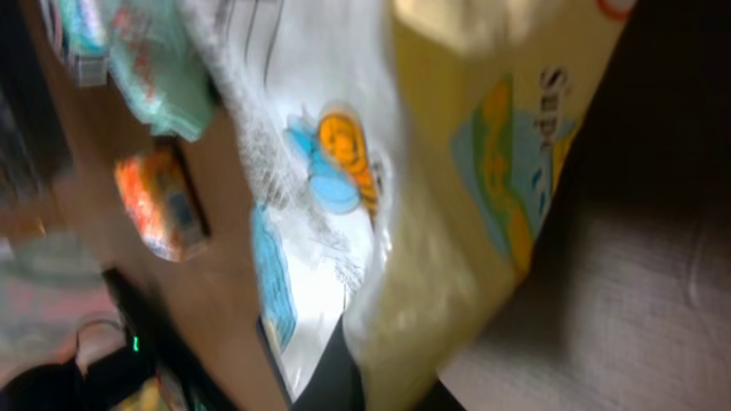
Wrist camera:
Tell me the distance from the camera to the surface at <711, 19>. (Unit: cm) Close to 6.7 centimetres.
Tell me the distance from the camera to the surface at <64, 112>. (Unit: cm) Close to 45.7 centimetres.
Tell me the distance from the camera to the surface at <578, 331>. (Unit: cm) Close to 10.4 centimetres.
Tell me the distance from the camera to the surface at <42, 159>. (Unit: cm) Close to 49.2 centimetres.
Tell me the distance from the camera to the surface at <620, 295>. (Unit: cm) Close to 9.3 centimetres.
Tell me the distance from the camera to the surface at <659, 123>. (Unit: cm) Close to 7.7 centimetres.
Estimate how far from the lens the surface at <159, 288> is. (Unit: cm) 42.6 centimetres or so.
